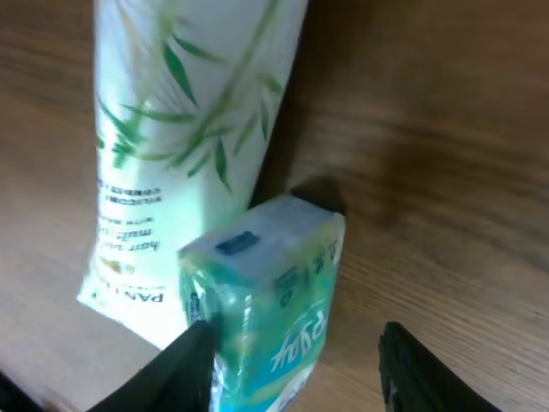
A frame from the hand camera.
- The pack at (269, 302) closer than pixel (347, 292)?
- Yes.
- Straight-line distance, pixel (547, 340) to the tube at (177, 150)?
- 0.116 m.
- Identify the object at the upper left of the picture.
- It is a white and pale green tube with a green leafy plant design and small dark print.
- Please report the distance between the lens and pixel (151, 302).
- 0.138 m.
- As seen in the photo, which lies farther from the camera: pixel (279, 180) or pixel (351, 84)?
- Pixel (279, 180).
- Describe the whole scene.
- A white and pale green tube decorated with leaves lies on a brown wooden surface, next to a shiny plastic-wrapped pack in green and blue. Two dark gripper fingers reach in from the bottom edge, with the pack near the left one. The right side of the surface is mostly empty.
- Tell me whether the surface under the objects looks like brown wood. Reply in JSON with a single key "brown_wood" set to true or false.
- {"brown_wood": true}
